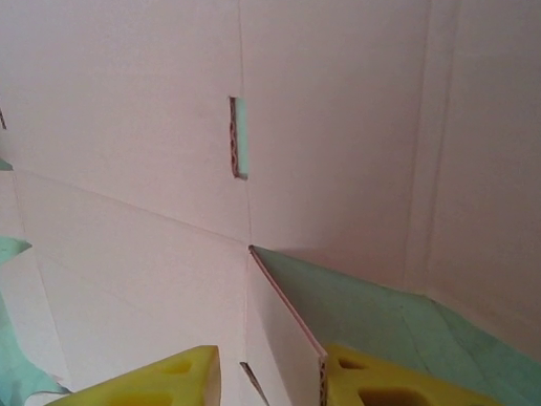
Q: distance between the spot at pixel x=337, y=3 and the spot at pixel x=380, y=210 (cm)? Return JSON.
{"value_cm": 4.1}
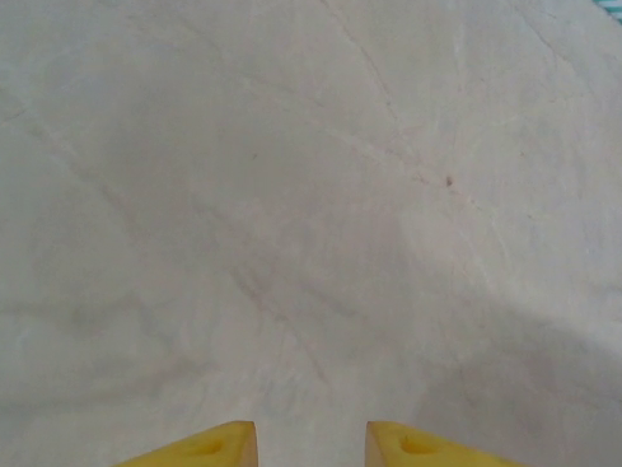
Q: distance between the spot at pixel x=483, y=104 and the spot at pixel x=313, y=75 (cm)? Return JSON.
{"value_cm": 8.3}
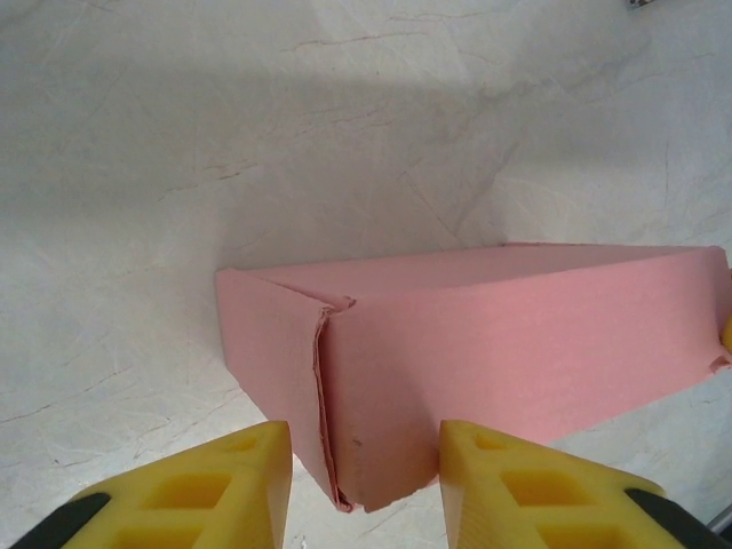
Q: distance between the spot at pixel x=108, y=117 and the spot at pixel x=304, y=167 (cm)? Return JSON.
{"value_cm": 7.2}
